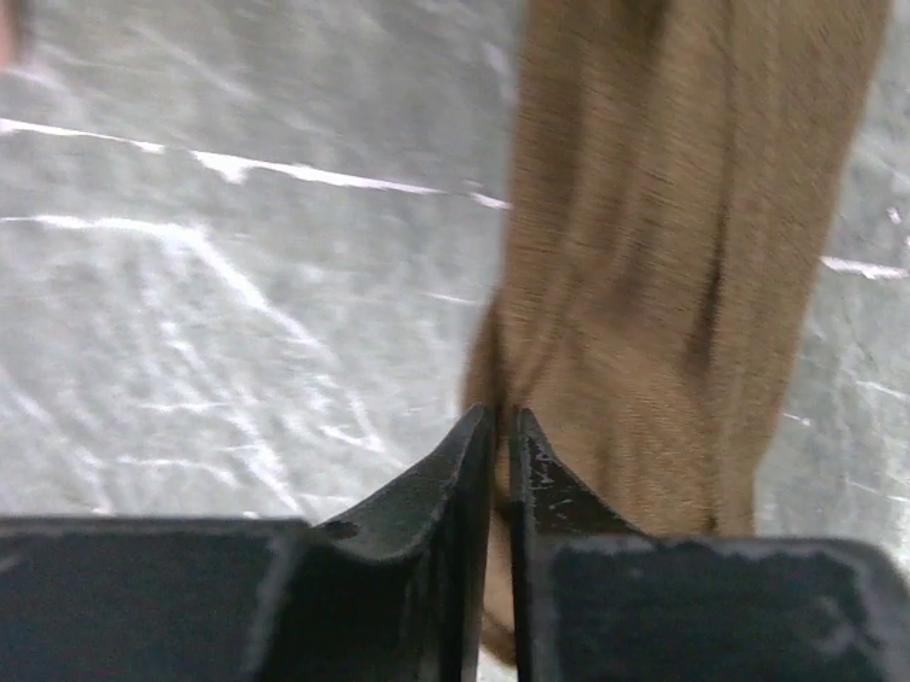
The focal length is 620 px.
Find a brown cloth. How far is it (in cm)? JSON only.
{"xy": [693, 98], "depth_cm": 15.5}
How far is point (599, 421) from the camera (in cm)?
19.8
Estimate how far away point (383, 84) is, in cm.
19.0
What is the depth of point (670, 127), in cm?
15.9
